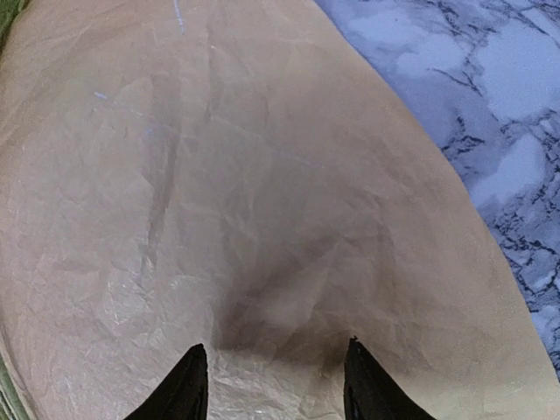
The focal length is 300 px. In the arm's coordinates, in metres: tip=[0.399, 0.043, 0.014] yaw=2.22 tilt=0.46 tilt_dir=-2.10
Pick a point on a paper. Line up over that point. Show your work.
Paper: pixel (219, 183)
Going straight down, the gripper lands at: (279, 351)
Offset right in the picture ~ -0.020 m
Offset up in the picture ~ 0.060 m
Picture right, in the arm's axes = (cos(yaw), sin(yaw)) = (cos(2.22), sin(2.22)) = (-0.605, 0.797)
Picture up, in the arm's axes = (-sin(yaw), cos(yaw)) = (-0.797, -0.605)
Move = offset right * picture right + offset up * picture up = -0.020 * (-0.605, 0.797) + 0.060 * (-0.797, -0.605) = (-0.036, -0.052) m
Target = tip + move = (0.399, 0.043) + (-0.036, -0.052) = (0.363, -0.009) m
Length of the move = sqrt((-0.036)**2 + (-0.052)**2) = 0.063 m
Lined up before the move (within 0.02 m)? 0.063 >= 0.02, so no
